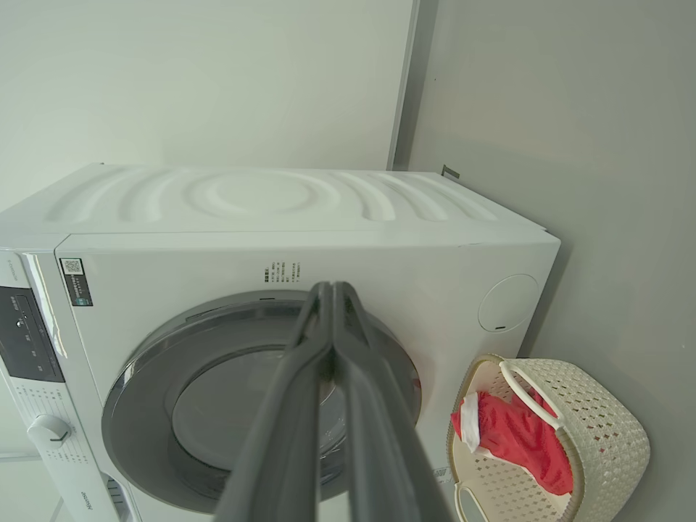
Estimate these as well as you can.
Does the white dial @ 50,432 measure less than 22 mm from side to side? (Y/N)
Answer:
N
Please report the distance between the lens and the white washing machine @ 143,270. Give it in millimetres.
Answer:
423 mm
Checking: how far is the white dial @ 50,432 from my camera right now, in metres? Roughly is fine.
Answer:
0.50 m
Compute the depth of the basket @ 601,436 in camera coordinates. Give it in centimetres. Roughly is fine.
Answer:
40 cm
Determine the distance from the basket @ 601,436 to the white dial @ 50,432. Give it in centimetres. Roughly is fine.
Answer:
73 cm
